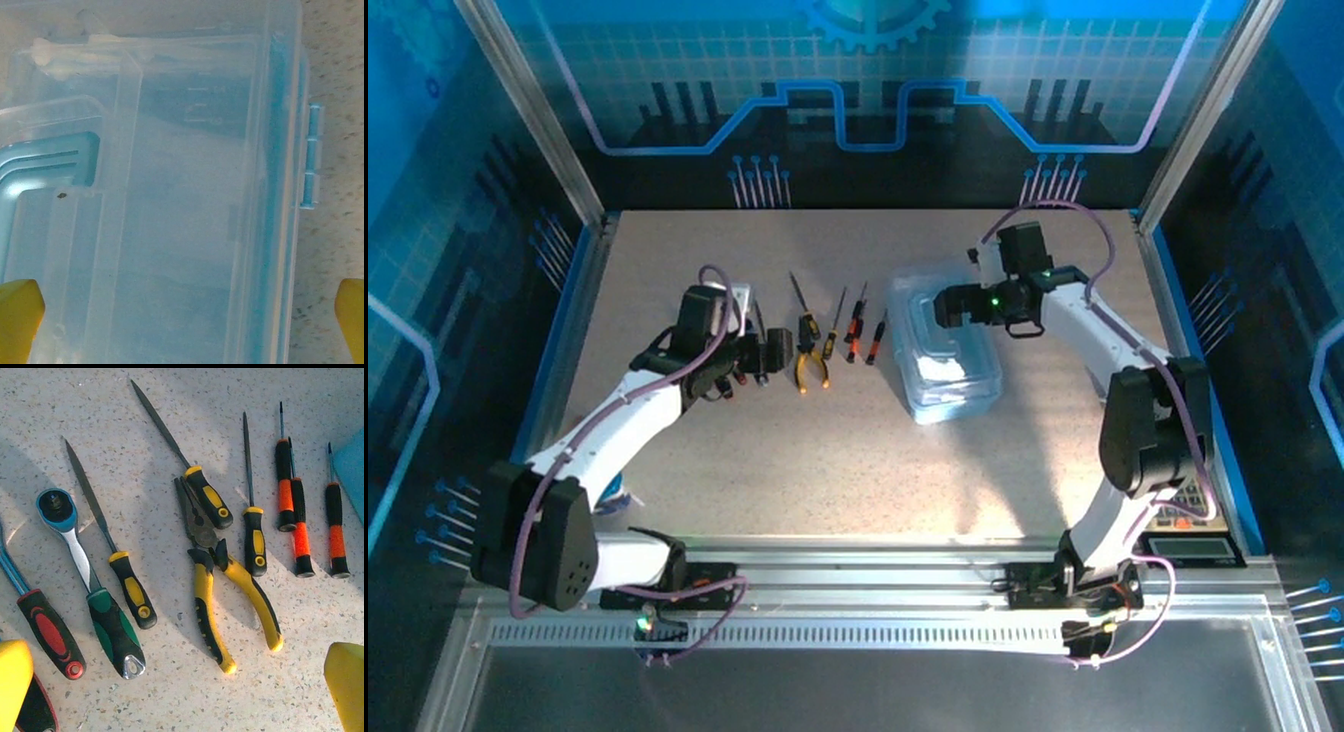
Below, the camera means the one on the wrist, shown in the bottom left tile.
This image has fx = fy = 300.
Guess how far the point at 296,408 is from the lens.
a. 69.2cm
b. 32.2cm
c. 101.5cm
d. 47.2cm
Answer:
b.
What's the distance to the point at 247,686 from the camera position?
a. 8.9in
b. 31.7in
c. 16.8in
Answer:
a.
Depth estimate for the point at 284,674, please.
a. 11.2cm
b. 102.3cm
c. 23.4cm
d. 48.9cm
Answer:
c.
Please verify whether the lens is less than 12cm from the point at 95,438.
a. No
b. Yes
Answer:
a.
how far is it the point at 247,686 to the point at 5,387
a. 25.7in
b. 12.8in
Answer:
b.
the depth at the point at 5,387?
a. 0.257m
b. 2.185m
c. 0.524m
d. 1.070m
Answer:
a.
